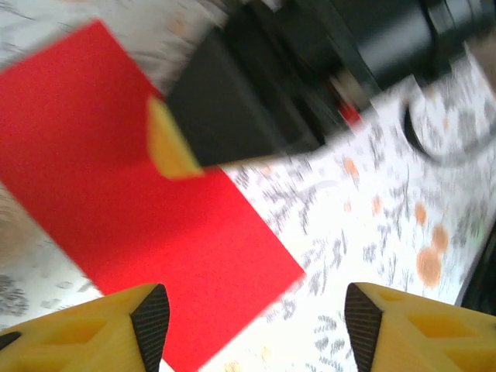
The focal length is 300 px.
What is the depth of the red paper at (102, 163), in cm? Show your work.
Actual span ≈ 21.0 cm
Edge pixels: (19, 63), (239, 330)
Span in pixels = √((239 - 19)² + (330 - 63)²) = 346 px
Depth = focal length × actual span / span in pixels = 300 × 21.0 / 346 = 18.2 cm
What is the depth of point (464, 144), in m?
0.40
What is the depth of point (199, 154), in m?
0.12
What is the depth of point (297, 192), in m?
0.25
